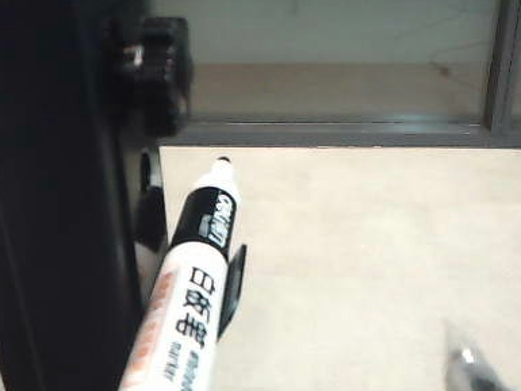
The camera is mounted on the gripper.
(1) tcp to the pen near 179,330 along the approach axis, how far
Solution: About 1.5 centimetres.
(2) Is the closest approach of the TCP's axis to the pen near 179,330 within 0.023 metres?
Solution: Yes
